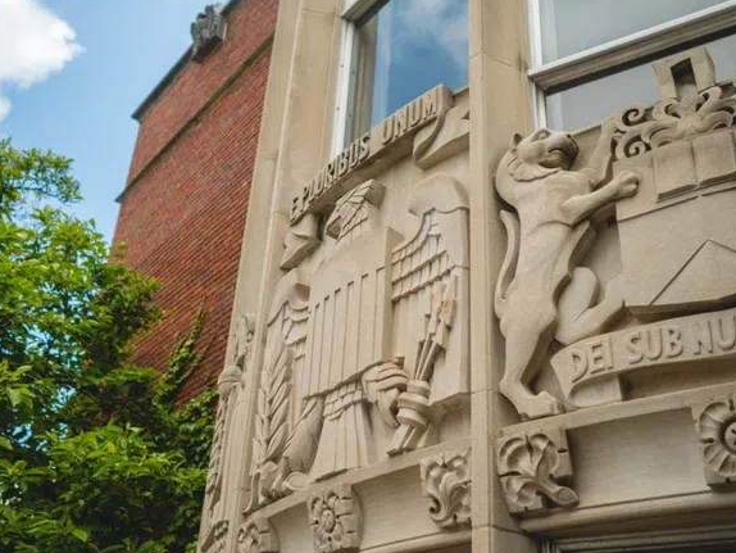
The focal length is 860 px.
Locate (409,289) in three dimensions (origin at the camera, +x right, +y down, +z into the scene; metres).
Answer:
(0.21, 0.07, 4.36)

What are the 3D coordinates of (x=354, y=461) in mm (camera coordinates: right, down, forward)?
(-65, 895, 4145)

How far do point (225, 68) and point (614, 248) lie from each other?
8.61 metres

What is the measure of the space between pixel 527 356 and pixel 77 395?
5775mm

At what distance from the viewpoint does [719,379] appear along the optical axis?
10.3ft

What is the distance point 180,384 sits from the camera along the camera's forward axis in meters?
8.56

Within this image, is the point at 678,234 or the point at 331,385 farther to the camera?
the point at 331,385

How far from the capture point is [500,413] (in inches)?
141

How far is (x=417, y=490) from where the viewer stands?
12.7 feet

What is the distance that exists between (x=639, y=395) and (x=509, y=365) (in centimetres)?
56

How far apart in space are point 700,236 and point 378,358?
5.41 feet

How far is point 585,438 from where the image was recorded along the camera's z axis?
10.9 feet

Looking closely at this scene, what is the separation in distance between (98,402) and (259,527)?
4.11 meters

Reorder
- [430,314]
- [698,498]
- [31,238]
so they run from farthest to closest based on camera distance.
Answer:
[31,238] > [430,314] > [698,498]

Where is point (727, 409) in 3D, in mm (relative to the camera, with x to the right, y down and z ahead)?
(1255, 465, 2964)

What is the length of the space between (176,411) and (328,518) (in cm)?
444

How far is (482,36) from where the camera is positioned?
15.4 ft

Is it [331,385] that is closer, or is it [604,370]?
[604,370]

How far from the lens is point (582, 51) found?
484cm

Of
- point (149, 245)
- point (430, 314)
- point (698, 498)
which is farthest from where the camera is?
point (149, 245)

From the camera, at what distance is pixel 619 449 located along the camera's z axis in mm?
3259

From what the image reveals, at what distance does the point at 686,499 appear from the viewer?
3.03m

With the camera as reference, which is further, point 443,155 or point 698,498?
point 443,155
